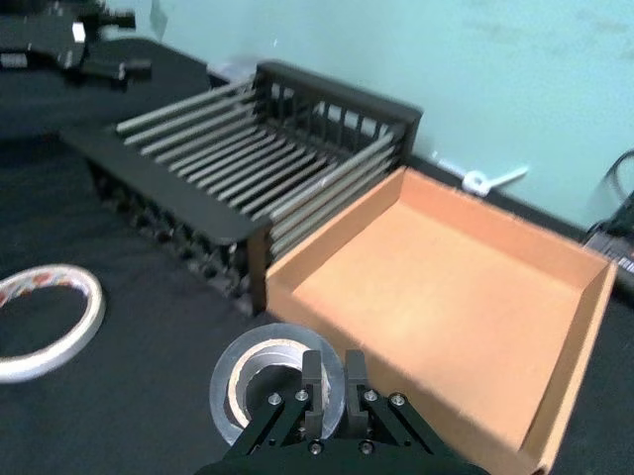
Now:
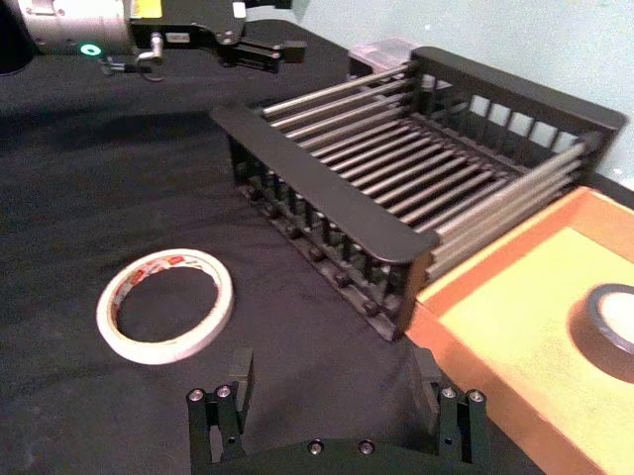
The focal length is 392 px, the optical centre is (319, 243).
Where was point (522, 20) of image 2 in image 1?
[346, 34]
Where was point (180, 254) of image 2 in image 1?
[46, 272]
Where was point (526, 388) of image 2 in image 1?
[364, 331]
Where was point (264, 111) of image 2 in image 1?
[117, 128]
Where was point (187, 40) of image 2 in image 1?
[24, 65]
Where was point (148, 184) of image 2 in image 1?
[3, 211]
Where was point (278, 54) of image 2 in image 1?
[124, 74]
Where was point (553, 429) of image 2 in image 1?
[371, 353]
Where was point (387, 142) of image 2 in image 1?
[247, 146]
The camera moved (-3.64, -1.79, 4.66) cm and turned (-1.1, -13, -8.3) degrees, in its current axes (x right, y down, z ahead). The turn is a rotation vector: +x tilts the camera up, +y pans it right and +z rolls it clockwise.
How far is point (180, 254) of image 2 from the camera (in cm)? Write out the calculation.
Same point in image 1: (46, 272)
Lens distortion: small
Without the rotation = (46, 272) rotated by (1.1, 13, 8.3) degrees = (161, 232)
Disparity in y = 232 - 254 = -22 px
Pixels from centre = 232 - 243 = -11 px
Depth = (focal length * move down - pixels from centre * move ahead) / disparity = (392 * (-1.79) - (-11) * 4.66) / (-22) = (-701.68 - (-51.26)) / (-22) = -650.42 / (-22) = 29.6 cm
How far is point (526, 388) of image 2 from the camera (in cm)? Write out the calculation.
Same point in image 1: (364, 331)
Lens distortion: small
Without the rotation = (364, 331) rotated by (1.1, 13, 8.3) degrees = (444, 340)
Disparity in x = 444 - 526 = -82 px
Pixels from centre = 444 - 319 = 125 px
Depth = (focal length * move right - pixels from centre * move ahead) / disparity = (392 * (-3.64) - 125 * 4.66) / (-82) = (-1426.88 - 582.5) / (-82) = -2009.38 / (-82) = 24.5 cm
